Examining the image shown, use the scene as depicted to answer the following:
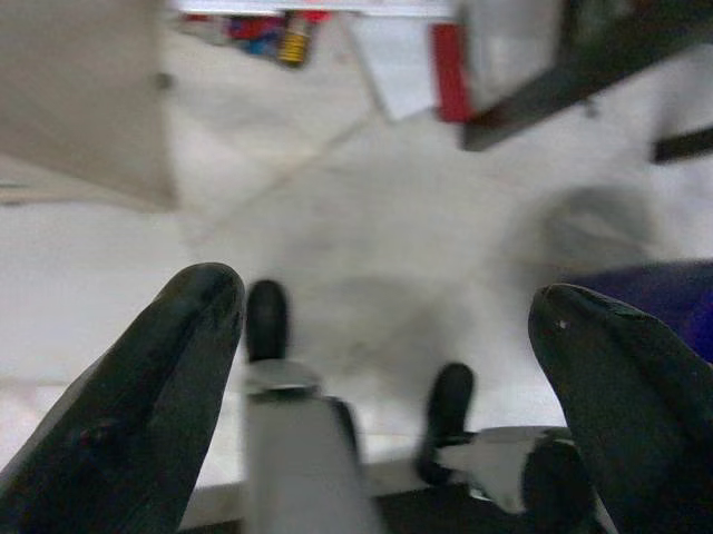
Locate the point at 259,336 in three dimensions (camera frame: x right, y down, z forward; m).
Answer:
(-0.136, 0.093, 0.612)

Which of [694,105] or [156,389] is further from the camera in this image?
[694,105]

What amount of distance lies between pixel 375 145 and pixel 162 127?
29.1 cm

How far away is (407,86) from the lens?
658 mm

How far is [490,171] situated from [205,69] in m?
0.436

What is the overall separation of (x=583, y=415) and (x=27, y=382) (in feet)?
2.440

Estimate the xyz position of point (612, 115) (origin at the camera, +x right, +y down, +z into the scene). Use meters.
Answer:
(0.415, -0.252, 0.742)

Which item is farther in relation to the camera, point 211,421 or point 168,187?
point 168,187

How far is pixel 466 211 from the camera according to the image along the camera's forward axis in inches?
27.03

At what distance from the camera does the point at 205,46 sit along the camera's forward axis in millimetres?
623

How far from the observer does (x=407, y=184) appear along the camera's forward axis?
0.673 meters

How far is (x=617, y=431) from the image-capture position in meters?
0.074

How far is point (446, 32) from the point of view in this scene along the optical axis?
637 millimetres

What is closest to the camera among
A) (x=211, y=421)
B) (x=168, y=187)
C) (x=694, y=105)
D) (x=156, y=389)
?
(x=156, y=389)

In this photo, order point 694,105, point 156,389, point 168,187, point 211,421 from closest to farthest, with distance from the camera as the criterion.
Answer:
1. point 156,389
2. point 211,421
3. point 168,187
4. point 694,105

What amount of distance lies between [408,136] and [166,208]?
35.6cm

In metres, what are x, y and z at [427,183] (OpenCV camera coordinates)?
(0.100, -0.127, 0.676)

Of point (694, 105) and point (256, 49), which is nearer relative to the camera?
point (256, 49)

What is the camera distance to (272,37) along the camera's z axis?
60.8 centimetres

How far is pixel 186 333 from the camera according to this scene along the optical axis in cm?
7.1

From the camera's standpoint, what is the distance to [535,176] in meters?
0.704

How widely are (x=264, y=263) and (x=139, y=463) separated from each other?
61.0 cm

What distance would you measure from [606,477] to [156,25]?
667 millimetres
